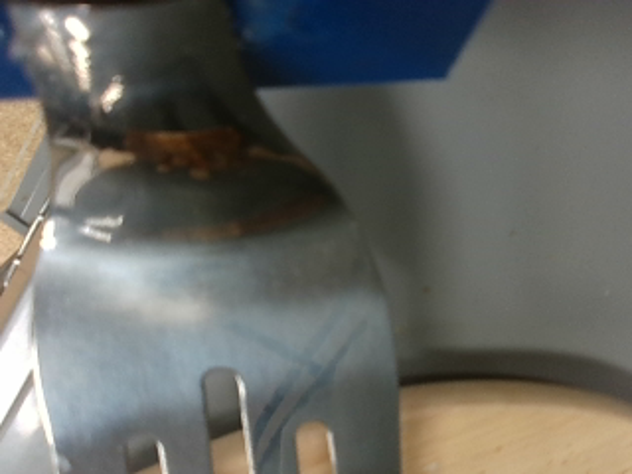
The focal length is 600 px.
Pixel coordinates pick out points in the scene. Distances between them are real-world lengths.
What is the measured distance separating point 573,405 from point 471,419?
19 mm

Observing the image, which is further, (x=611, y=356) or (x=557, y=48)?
(x=611, y=356)

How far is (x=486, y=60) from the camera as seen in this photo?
10.7 centimetres

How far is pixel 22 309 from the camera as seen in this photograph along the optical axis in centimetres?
12.0

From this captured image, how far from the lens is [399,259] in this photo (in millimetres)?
119

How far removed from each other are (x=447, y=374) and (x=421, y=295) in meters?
0.02

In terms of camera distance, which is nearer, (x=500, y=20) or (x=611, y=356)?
(x=500, y=20)

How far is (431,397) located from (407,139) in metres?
0.05

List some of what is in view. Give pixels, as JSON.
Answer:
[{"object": "fork", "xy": [208, 297]}]

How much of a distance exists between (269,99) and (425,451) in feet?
0.23

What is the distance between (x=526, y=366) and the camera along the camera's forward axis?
0.416 ft

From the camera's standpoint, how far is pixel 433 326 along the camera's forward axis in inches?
4.86

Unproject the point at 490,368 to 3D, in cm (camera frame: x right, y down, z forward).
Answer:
(3.5, 2.8, 12.7)

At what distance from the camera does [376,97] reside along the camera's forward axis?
0.356ft

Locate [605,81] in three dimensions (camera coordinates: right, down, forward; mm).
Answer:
(50, -27, 109)

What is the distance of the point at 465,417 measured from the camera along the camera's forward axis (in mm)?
110

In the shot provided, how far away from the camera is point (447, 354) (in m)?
0.12
